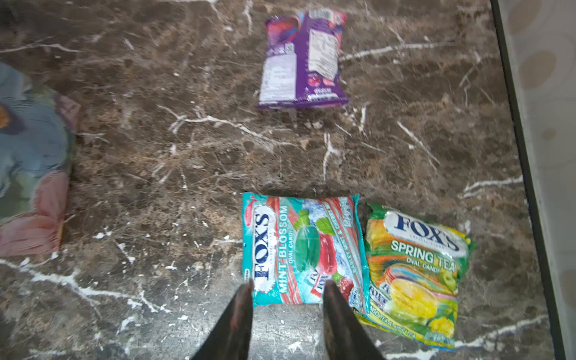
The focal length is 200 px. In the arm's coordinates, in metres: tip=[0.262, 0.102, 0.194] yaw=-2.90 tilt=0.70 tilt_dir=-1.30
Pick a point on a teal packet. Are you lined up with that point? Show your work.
Teal packet: pixel (299, 246)
Where the gripper would land, going straight down: (289, 254)
Offset right in the picture ≈ 0.011 m
Offset up in the picture ≈ 0.009 m
Picture right, in the arm's axes = (cos(yaw), sin(yaw)) = (cos(-2.90), sin(-2.90)) = (-0.971, -0.239)
Picture up, in the arm's axes = (-sin(yaw), cos(yaw)) = (0.239, -0.971)
Move = offset right × picture right + offset up × picture up = 0.011 × (-0.971, -0.239) + 0.009 × (0.239, -0.971) = (-0.009, -0.011) m
Goal = tip + move = (0.262, 0.102) + (-0.009, -0.011) = (0.253, 0.091) m
Distance to move = √((-0.009)² + (-0.011)²) = 0.014 m
Lined up (within 0.02 m)? 0.014 < 0.02, so yes
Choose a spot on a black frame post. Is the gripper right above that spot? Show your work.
Black frame post: pixel (524, 157)
Where the gripper would land, going straight down: (289, 254)
Offset right in the picture ≈ 0.358 m
Offset up in the picture ≈ 0.124 m
Picture right, in the arm's axes = (cos(yaw), sin(yaw)) = (cos(-2.90), sin(-2.90)) = (-0.971, -0.239)
Picture up, in the arm's axes = (-sin(yaw), cos(yaw)) = (0.239, -0.971)
Move = offset right × picture right + offset up × picture up = 0.358 × (-0.971, -0.239) + 0.124 × (0.239, -0.971) = (-0.318, -0.206) m
Goal = tip + move = (0.262, 0.102) + (-0.318, -0.206) = (-0.056, -0.104) m
Distance to move = √((-0.318)² + (-0.206)²) = 0.379 m
Lined up (within 0.02 m)? 0.379 ≥ 0.02, so no
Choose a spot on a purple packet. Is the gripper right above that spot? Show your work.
Purple packet: pixel (304, 62)
Where the gripper would land, going straight down: (289, 254)
Offset right in the picture ≈ 0.023 m
Offset up in the picture ≈ 0.244 m
Picture right, in the arm's axes = (cos(yaw), sin(yaw)) = (cos(-2.90), sin(-2.90)) = (-0.971, -0.239)
Picture up, in the arm's axes = (-sin(yaw), cos(yaw)) = (0.239, -0.971)
Move = offset right × picture right + offset up × picture up = 0.023 × (-0.971, -0.239) + 0.244 × (0.239, -0.971) = (0.036, -0.242) m
Goal = tip + move = (0.262, 0.102) + (0.036, -0.242) = (0.298, -0.140) m
Distance to move = √(0.036² + (-0.242)²) = 0.245 m
Lined up (within 0.02 m)? 0.245 ≥ 0.02, so no
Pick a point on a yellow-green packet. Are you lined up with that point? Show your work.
Yellow-green packet: pixel (414, 268)
Where the gripper would land, going straight down: (289, 254)
Offset right in the picture ≈ 0.141 m
Offset up in the picture ≈ -0.014 m
Picture right, in the arm's axes = (cos(yaw), sin(yaw)) = (cos(-2.90), sin(-2.90)) = (-0.971, -0.239)
Picture up, in the arm's axes = (-sin(yaw), cos(yaw)) = (0.239, -0.971)
Move = offset right × picture right + offset up × picture up = 0.141 × (-0.971, -0.239) + (-0.014) × (0.239, -0.971) = (-0.140, -0.020) m
Goal = tip + move = (0.262, 0.102) + (-0.140, -0.020) = (0.122, 0.082) m
Distance to move = √((-0.140)² + (-0.020)²) = 0.141 m
Lined up (within 0.02 m)? 0.141 ≥ 0.02, so no
